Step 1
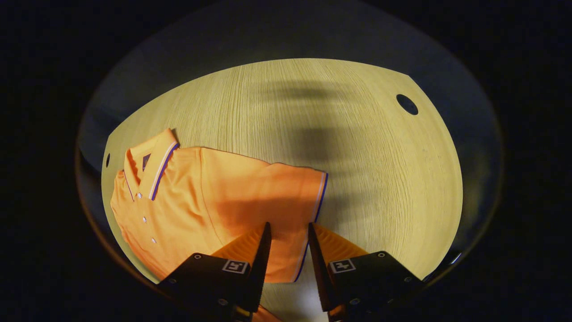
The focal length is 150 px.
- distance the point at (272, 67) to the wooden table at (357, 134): 19.1 cm
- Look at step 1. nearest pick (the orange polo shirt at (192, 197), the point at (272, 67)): The orange polo shirt at (192, 197)
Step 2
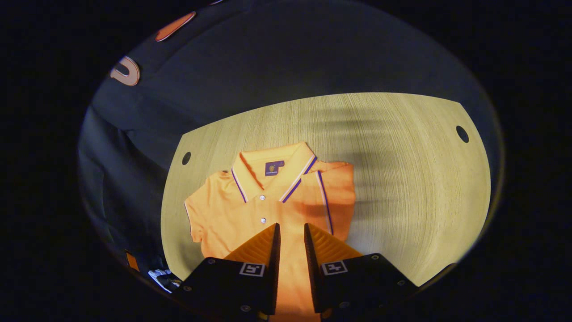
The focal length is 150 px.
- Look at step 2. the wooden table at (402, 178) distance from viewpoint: 17.7 cm
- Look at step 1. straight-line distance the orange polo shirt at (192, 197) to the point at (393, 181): 24.2 cm
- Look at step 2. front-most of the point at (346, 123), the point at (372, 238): The point at (372, 238)
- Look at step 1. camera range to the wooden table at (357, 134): 15.8 cm
